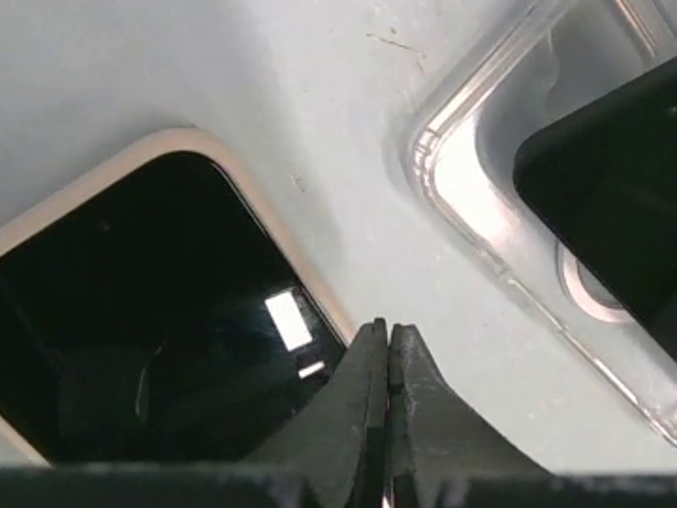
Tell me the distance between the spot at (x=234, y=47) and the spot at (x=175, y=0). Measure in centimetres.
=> 1.5 cm.
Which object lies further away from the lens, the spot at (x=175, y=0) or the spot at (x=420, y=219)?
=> The spot at (x=420, y=219).
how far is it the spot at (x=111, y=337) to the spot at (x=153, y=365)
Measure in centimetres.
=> 1.1 cm.
